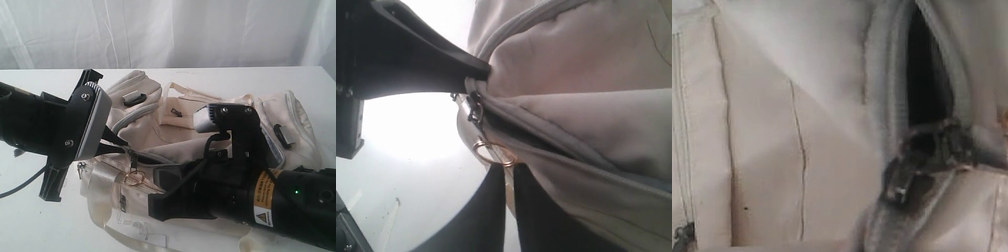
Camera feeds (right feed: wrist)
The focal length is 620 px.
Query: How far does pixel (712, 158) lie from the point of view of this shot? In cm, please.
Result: 38.1 cm.
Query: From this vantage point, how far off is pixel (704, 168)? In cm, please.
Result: 38.3 cm.
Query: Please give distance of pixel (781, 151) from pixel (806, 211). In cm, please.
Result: 4.1 cm.
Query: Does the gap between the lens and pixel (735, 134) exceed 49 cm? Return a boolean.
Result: False
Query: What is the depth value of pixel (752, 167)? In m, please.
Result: 0.364 m.
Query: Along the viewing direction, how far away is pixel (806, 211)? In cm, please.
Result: 33.3 cm.
